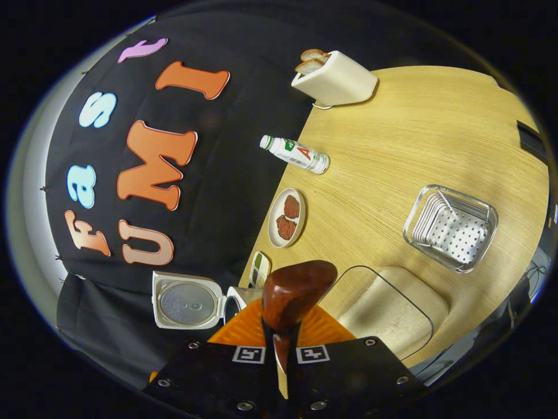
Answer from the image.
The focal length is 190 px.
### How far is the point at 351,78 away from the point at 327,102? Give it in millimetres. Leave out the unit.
152

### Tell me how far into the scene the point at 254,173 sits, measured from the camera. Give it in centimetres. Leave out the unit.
77.9

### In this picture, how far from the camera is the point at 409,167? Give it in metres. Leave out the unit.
0.268

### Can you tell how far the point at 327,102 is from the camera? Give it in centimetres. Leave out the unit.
44.6

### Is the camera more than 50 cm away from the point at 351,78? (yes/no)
no

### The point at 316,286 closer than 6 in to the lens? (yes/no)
yes

